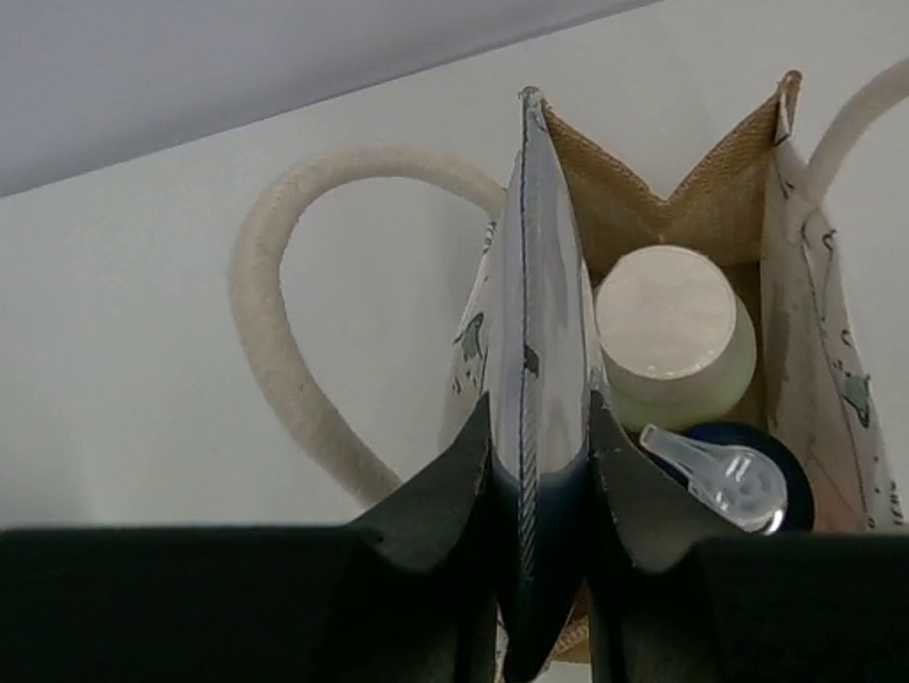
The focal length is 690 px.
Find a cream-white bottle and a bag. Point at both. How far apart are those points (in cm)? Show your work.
Cream-white bottle: at (674, 322), depth ≈ 22.5 cm
Bag: at (745, 207), depth ≈ 29.6 cm
Offset across the image ≈ 6.6 cm
Depth offset = 29.6 - 22.5 = 7.1 cm
Distance = √(offset across the image² + depth offset²) = √(6.6² + 7.1²) = 9.7 cm
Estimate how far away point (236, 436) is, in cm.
39.9
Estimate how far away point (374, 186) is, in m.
0.445
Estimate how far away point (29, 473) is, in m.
0.408
